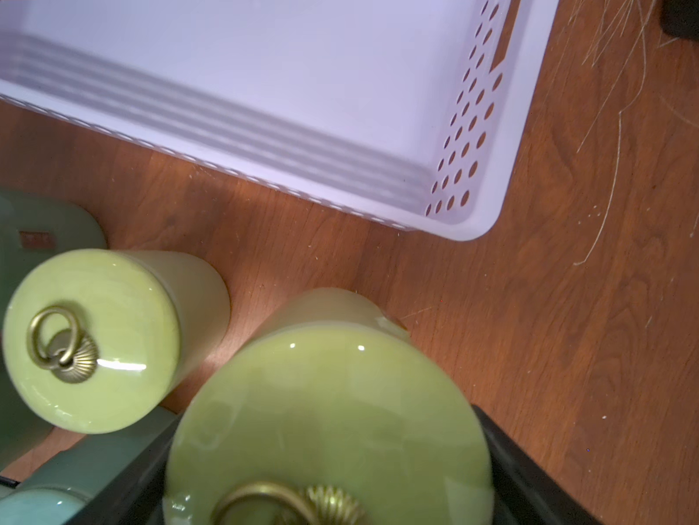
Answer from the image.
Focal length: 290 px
Find the distance between pixel (254, 215) and pixel (15, 146).
a: 17.2 centimetres
b: 11.3 centimetres
Answer: a
How far back from the lens is pixel (15, 146)?
a: 11.7 centimetres
b: 19.0 centimetres
Answer: b
Distance of pixel (328, 275) relative to pixel (127, 220)?
a: 9.1 centimetres
b: 14.8 centimetres
Answer: b
How far is pixel (616, 54) away from pixel (49, 448)?
a: 49.4 centimetres
b: 27.5 centimetres
Answer: a
Ranking pixel (127, 220) and pixel (576, 497) by distance from the camera, which comes out farther?
a: pixel (127, 220)
b: pixel (576, 497)
Answer: b
Pixel (49, 448) or pixel (616, 54), which one's closer?
a: pixel (49, 448)
b: pixel (616, 54)
Answer: a
How far is pixel (328, 275) from me, looking through this camera?
a: 11.2 centimetres
b: 79.2 centimetres
c: 21.5 centimetres
d: 41.2 centimetres
Answer: c
